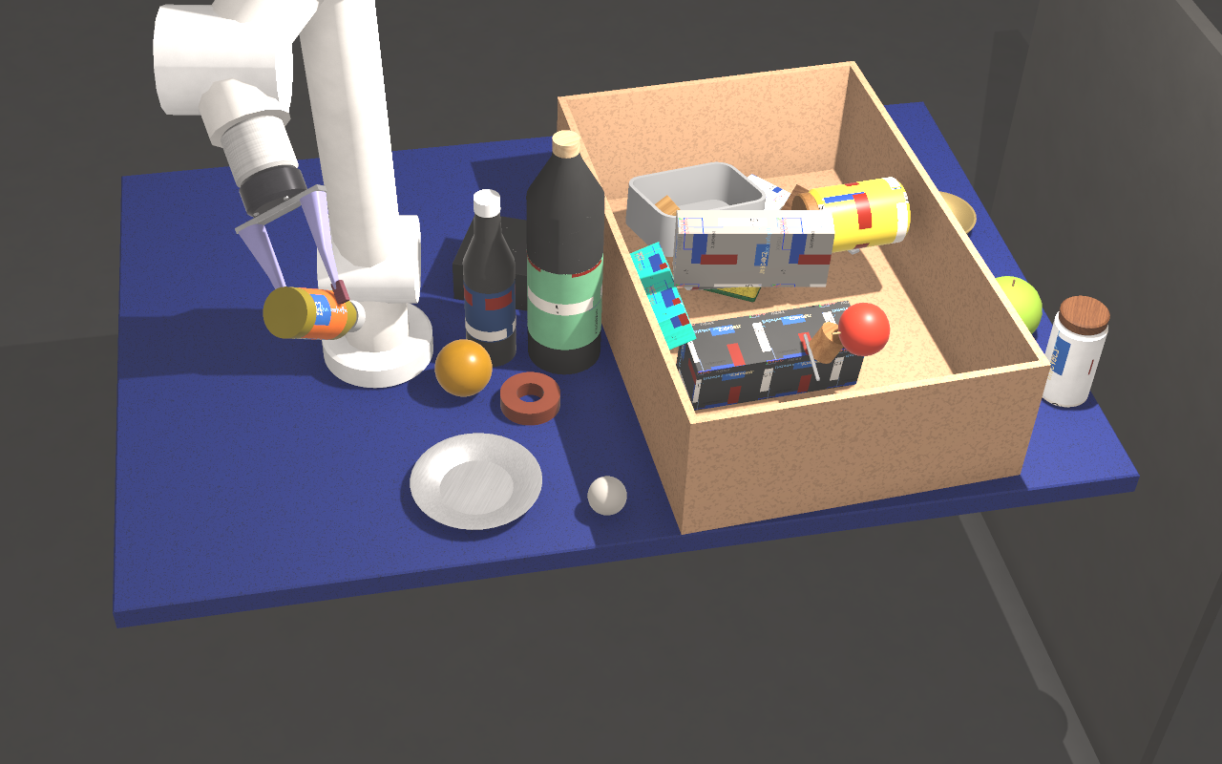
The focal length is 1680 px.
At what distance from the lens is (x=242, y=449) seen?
190.2cm

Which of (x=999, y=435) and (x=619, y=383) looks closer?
(x=999, y=435)

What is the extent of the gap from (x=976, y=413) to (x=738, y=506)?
27.5 centimetres

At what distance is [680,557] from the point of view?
2.739 m

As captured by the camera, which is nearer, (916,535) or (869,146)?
(869,146)

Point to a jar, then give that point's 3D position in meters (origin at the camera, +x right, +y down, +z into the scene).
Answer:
(1075, 350), at (0.530, -0.036, 1.918)

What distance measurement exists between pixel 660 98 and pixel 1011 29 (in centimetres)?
204.0

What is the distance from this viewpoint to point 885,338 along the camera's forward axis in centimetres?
186.2

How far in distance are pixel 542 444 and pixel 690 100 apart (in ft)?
1.754

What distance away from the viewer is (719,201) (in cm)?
220.2

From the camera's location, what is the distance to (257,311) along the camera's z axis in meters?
2.072

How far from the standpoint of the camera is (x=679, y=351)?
1974 millimetres

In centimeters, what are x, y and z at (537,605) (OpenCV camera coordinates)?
(-11.7, 35.4, 265.8)

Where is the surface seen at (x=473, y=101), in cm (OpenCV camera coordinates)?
(-30.1, -61.1, 366.7)

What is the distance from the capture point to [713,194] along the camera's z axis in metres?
2.202

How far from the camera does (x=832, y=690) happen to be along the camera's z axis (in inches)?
100.55

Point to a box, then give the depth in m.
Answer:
(762, 357), 1.922 m

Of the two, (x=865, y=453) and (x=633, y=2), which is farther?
(x=633, y=2)

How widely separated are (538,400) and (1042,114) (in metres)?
0.936
